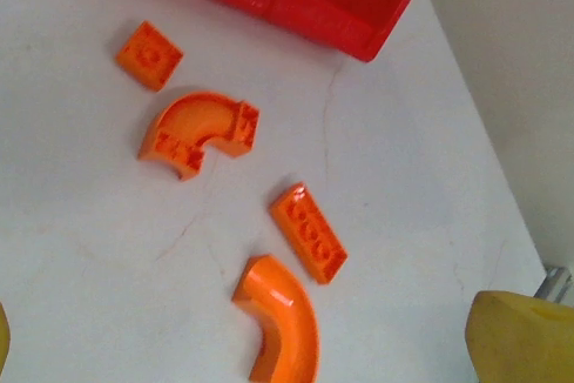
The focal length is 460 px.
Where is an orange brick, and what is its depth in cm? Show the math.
Position in the image: (148, 56)
Edges: (129, 40), (171, 74)
Span in the image = sqrt((171 - 129)^2 + (74 - 40)^2) = 54 px
Physical span: about 3.1 cm
Distance = focal length * physical span / span in the image = 460 * 3.1 / 54 = 26.4 cm
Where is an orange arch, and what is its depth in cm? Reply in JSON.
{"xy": [268, 293], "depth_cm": 27.0}
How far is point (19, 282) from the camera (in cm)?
20.6
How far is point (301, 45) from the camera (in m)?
0.385
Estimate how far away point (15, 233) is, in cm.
21.1
